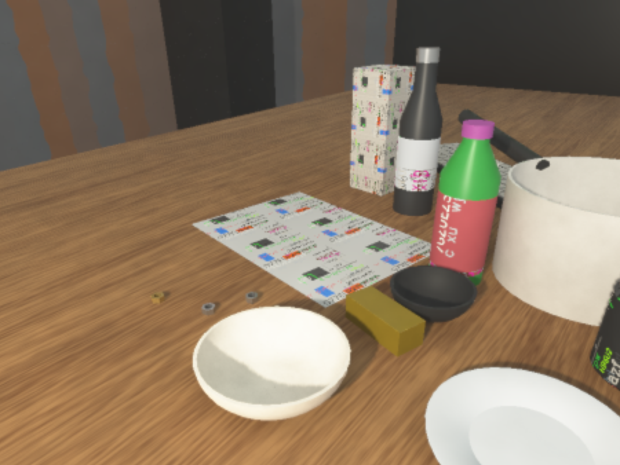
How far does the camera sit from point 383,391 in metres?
0.379

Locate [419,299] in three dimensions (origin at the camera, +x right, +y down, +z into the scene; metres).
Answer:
(0.117, 0.072, 0.499)

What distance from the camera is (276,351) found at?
0.417m

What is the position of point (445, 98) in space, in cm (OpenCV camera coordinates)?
(47.3, -46.6, 167.5)

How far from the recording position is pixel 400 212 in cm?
72.5

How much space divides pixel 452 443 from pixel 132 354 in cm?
28.7

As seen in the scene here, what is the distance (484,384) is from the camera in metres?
0.370

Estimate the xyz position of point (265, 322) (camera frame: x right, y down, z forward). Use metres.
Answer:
(-0.041, 0.084, 0.426)

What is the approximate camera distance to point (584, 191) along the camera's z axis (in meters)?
0.596

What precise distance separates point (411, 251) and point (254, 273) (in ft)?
0.679

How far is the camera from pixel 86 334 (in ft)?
1.478

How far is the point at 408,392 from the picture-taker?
14.87 inches

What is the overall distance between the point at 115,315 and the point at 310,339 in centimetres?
21.6

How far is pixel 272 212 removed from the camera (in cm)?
73.6

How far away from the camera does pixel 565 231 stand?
445mm
